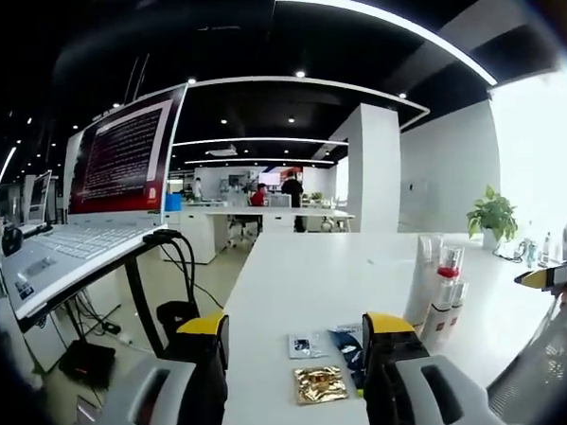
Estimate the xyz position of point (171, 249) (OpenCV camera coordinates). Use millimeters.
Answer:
(-1613, 506, 2524)

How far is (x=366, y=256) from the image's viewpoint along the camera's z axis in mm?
741

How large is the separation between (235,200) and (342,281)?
3.95 meters

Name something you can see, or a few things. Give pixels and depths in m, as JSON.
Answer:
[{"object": "silvery-grey sachet", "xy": [305, 345], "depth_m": 0.263}]

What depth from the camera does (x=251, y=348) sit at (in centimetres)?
25.6

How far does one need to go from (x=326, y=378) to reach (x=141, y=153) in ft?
1.42

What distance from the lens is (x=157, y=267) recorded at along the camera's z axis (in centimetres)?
231.4

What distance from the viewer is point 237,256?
3.05 meters

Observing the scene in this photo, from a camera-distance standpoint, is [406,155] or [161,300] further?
[406,155]

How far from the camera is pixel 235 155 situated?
5.01m

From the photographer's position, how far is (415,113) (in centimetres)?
269.1

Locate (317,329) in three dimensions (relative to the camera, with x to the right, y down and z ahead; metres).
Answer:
(0.058, 0.206, 0.305)

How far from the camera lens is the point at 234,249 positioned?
3.46 meters

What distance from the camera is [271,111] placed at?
357.7 cm

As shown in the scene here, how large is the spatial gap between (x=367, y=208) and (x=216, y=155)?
4.02m

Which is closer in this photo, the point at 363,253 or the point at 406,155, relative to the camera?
the point at 363,253

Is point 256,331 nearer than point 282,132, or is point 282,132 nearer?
point 256,331

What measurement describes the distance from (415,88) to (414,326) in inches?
127.37
